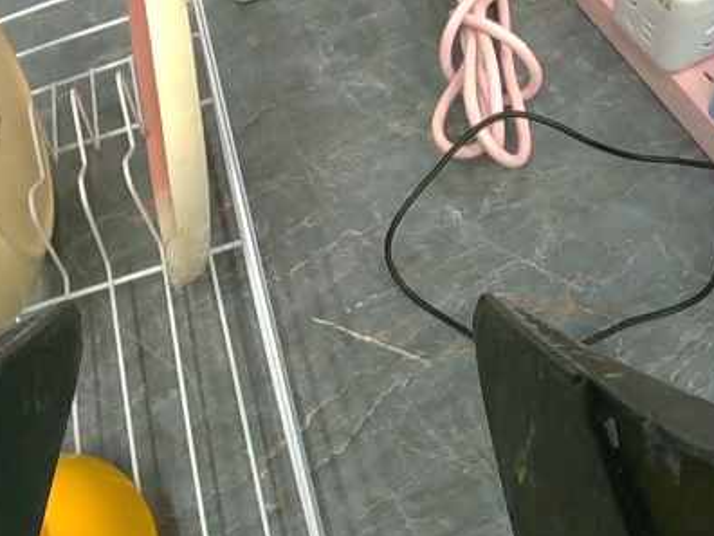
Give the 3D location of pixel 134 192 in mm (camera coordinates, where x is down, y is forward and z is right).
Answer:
(-48, 438, -142)

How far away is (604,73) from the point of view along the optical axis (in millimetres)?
439

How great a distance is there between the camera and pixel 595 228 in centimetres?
39.6

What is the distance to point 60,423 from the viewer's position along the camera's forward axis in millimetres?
131

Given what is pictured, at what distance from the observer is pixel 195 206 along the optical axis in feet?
0.909

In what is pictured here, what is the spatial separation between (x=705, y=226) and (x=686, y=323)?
0.057 meters

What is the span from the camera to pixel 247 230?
363 mm

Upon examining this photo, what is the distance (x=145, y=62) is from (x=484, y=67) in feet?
0.632

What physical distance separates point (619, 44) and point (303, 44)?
0.662 ft

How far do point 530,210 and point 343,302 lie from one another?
0.117 metres

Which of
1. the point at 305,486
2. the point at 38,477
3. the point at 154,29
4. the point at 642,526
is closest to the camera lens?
the point at 642,526

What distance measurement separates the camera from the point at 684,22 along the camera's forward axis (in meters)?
0.361

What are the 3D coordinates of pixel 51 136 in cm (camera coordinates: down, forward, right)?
(-9.3, 47.6, -21.6)

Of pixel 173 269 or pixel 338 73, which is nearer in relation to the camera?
pixel 173 269

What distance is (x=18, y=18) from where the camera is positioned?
0.544 meters

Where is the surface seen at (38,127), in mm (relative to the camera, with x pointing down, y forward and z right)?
(-82, 394, -187)

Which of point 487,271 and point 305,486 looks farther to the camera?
point 487,271

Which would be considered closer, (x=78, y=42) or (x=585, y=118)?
(x=585, y=118)

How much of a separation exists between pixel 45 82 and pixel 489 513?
421 mm

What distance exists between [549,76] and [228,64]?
0.704ft

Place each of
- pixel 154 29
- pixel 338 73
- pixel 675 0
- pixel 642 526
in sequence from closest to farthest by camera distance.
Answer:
pixel 642 526
pixel 154 29
pixel 675 0
pixel 338 73

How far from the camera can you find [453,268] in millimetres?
397

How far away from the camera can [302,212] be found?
0.426 metres
